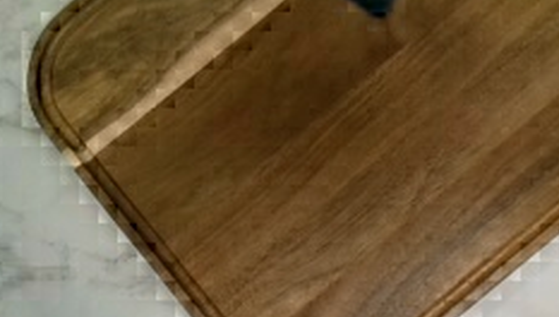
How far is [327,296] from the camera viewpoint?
1.485 feet

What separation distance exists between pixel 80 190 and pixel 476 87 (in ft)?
0.867

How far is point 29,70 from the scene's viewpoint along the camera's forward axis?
51.0 cm

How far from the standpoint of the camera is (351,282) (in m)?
0.452

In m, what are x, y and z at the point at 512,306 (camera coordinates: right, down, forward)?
(0.145, 0.092, 0.449)

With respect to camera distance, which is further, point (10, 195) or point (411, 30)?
point (10, 195)

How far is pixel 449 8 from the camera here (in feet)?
1.533

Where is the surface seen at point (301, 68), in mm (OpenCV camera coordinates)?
(14, -57, 477)

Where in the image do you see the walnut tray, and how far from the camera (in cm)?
(394, 174), 45.8 cm

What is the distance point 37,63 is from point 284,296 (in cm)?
22.4

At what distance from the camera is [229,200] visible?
1.548 feet

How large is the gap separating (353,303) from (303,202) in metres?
0.070

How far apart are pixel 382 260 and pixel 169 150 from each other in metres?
0.153

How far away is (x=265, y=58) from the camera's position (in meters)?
0.482

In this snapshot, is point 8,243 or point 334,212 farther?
point 8,243

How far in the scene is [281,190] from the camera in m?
0.467

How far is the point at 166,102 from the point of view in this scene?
1.601 feet

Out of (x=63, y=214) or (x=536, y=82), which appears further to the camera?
(x=63, y=214)
